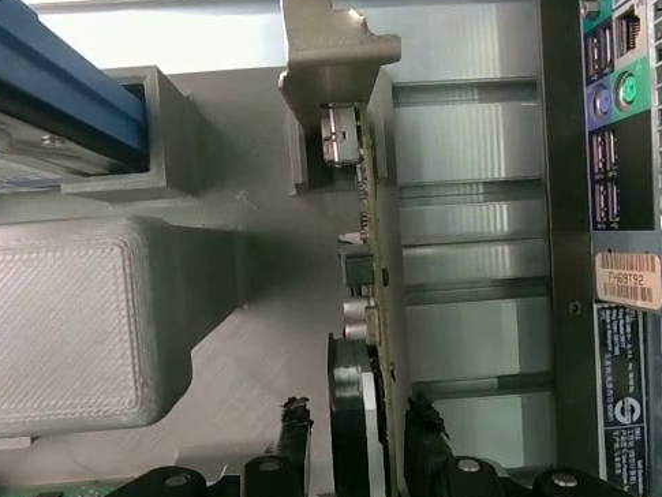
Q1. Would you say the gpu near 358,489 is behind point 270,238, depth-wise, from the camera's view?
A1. no

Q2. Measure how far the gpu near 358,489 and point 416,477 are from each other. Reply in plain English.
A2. The segment joining the gpu near 358,489 and point 416,477 has a length of 2.0 centimetres.

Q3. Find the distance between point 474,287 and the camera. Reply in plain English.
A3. Relative to the camera, point 474,287 sits at a depth of 21.7 centimetres.

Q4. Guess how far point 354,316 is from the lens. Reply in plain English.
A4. The distance from the camera to point 354,316 is 14.1 centimetres.

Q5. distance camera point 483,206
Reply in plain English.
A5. In this image, the depth of point 483,206 is roughly 21.6 centimetres.

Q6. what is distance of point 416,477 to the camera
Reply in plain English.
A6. The depth of point 416,477 is 12.3 centimetres.

